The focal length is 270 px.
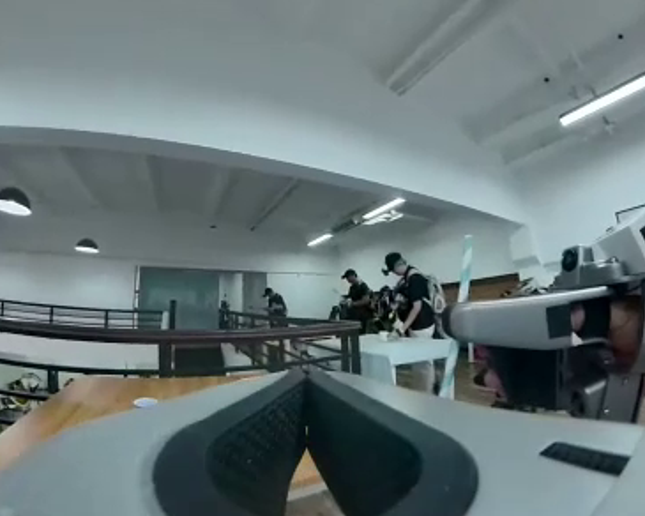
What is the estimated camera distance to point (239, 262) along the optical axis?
7.203 meters

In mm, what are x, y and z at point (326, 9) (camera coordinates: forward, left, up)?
(1887, -69, 2279)

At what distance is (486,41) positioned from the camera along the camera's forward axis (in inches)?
81.71

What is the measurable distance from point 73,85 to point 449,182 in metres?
3.616

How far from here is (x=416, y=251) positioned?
6080 millimetres

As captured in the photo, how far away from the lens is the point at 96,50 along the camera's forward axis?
127.5 cm

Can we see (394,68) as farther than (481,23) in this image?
Yes

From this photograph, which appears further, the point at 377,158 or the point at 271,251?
the point at 271,251

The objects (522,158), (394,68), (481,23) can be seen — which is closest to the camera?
(481,23)

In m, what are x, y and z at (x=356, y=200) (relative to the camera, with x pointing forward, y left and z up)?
(5.978, -0.774, 1.307)

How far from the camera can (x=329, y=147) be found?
2.104m

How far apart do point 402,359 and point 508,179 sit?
3.663 m

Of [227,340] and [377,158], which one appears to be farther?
[377,158]

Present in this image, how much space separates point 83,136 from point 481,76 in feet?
12.986

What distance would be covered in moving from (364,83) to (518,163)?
3.221 metres

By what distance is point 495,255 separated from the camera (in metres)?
4.491

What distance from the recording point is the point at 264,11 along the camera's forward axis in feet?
6.067

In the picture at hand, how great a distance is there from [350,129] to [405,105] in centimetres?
105.4

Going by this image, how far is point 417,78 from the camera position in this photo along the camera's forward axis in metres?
2.464

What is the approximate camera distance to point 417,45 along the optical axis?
7.455 feet

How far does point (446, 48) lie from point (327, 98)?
1360mm

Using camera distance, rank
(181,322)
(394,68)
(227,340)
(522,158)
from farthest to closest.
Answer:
(181,322) > (522,158) > (394,68) > (227,340)

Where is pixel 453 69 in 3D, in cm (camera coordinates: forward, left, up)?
(250.7, -154.0, 213.4)
